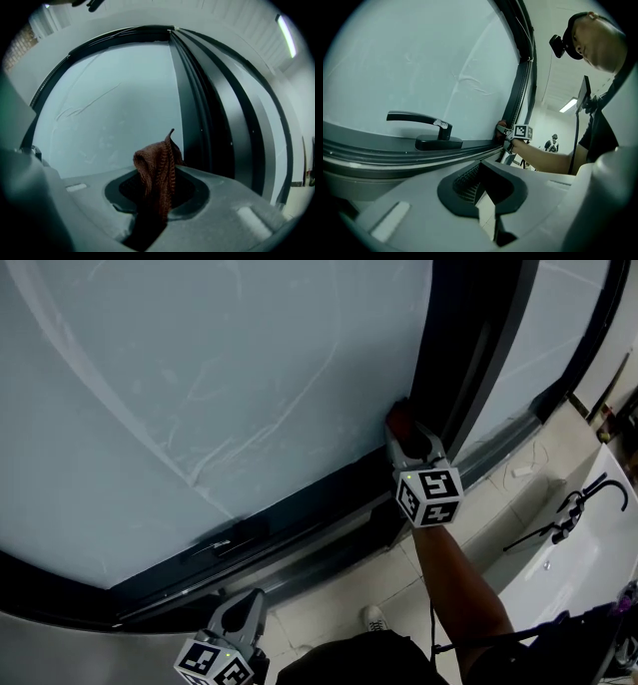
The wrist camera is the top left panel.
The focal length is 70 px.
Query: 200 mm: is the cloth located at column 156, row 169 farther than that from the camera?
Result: No.
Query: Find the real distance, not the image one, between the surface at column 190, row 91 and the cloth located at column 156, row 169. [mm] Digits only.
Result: 125
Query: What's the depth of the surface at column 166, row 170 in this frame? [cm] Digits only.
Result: 8.0
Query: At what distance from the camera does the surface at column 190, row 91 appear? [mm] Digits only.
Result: 112
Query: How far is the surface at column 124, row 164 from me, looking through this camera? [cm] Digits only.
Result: 11.4
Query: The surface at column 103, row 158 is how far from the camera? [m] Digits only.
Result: 0.114
